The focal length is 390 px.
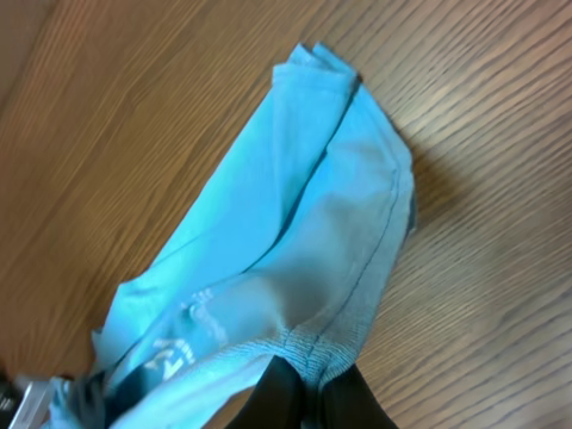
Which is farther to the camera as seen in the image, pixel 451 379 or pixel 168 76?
pixel 168 76

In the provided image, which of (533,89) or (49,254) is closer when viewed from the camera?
(533,89)

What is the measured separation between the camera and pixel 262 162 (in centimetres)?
35.7

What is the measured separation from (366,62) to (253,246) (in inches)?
7.47

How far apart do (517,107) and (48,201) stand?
541 millimetres

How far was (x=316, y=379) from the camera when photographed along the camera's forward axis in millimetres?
72

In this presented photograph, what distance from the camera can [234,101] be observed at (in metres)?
0.368

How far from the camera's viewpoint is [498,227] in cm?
27.3

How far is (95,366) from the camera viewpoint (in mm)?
495

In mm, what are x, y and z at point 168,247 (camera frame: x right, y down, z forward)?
(-122, 34, 415)

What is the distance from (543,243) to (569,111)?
0.091m

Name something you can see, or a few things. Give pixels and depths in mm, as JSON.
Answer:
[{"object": "ribbed hem", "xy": [327, 347], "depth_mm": 80}]

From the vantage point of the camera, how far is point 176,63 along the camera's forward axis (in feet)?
1.292

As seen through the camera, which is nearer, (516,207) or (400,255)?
(516,207)

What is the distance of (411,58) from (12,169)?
53.9 centimetres

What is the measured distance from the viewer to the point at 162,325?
1.382 feet

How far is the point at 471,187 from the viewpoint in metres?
0.279

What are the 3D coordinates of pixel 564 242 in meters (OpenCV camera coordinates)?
(0.194, 0.020, 0.255)
